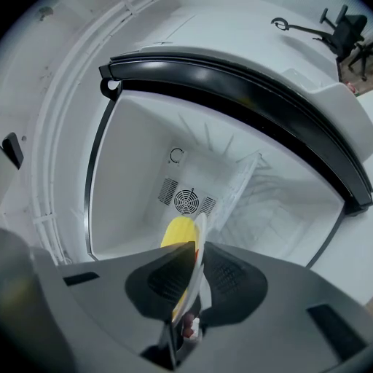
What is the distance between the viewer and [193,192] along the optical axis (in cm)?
34.2

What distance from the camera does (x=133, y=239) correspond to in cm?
33.1

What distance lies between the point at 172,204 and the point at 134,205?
12.1cm

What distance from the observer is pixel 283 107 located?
2.53 inches

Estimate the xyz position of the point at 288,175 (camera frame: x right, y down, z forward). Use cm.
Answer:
(17.2, -1.9, 14.2)

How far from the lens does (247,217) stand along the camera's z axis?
0.31 meters

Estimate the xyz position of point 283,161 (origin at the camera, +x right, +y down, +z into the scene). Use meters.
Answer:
(0.129, -0.034, 0.112)

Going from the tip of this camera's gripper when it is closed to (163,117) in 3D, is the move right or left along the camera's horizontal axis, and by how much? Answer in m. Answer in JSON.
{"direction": "left", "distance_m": 0.049}

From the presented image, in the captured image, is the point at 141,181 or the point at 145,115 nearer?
the point at 145,115

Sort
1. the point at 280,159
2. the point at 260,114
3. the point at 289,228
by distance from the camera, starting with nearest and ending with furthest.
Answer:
the point at 260,114 → the point at 280,159 → the point at 289,228

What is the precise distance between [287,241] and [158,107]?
354 mm

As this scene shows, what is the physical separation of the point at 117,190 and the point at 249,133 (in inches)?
10.69

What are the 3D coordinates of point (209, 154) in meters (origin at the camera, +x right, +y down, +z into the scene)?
(0.066, -0.096, 0.311)

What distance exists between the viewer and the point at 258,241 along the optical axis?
0.26 meters

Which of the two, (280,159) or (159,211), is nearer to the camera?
(280,159)

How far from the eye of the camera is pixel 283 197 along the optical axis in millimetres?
236

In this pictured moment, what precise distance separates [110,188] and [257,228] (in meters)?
0.42

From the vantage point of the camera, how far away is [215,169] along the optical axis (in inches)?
12.67

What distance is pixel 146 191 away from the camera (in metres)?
0.36

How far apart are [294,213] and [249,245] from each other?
18.5 cm

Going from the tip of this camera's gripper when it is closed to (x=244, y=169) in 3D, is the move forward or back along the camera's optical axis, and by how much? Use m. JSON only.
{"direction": "forward", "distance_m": 0.072}

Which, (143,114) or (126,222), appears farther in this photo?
(126,222)

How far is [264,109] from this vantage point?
7.6 cm

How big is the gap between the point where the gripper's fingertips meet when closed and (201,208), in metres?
0.24

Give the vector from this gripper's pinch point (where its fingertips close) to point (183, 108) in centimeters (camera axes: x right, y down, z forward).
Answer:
(-1.1, -15.2, 1.7)

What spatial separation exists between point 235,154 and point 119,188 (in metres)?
0.27

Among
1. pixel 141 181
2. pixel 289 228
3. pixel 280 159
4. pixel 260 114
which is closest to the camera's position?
pixel 260 114
